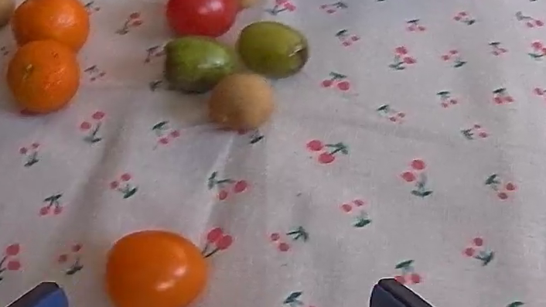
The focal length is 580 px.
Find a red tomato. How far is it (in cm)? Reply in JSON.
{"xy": [202, 5], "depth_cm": 29.6}
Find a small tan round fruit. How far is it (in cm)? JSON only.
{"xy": [240, 103], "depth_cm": 25.6}
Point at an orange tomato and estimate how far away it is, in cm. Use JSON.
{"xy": [154, 271], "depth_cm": 20.1}
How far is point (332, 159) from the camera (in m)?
0.254
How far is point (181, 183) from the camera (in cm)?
25.2
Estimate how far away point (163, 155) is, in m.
0.262
